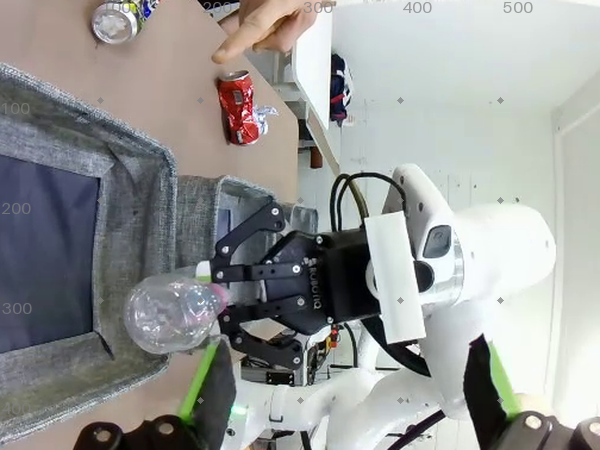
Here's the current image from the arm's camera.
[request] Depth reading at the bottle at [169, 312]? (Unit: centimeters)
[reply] 25.4
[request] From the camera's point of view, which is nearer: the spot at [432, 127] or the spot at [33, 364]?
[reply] spot at [33, 364]
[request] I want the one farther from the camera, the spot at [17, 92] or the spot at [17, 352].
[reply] spot at [17, 352]
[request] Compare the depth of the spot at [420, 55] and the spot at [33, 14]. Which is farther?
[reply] spot at [420, 55]
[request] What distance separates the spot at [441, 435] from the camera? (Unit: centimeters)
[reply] 315.7
